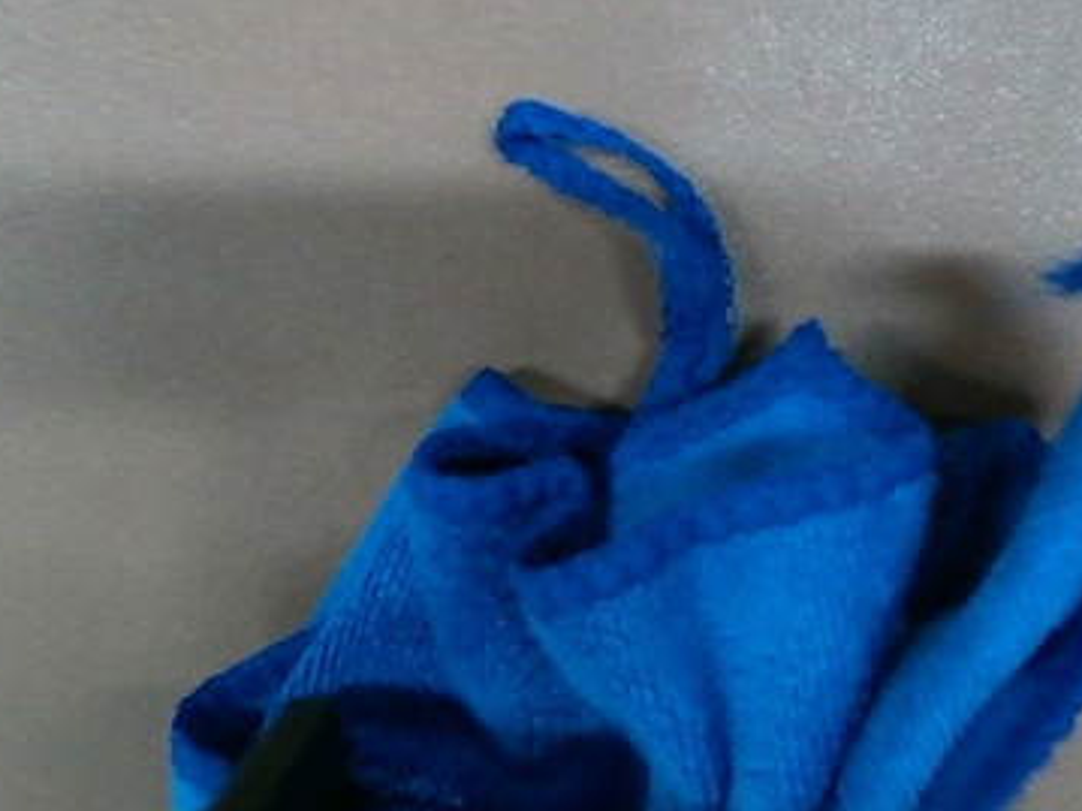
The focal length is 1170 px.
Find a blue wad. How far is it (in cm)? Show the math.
Position in the image: (694, 670)
Edge pixels: (414, 456), (1019, 788)
Span in the image = √((1019 - 414)² + (788 - 456)²) = 690 px
True span ≈ 7.6 cm
Distance from the camera = focal length × true span / span in the image = 1170 × 7.6 / 690 = 12.9 cm
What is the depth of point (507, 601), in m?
0.133
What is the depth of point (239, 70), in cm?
14.6
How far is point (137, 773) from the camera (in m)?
0.157
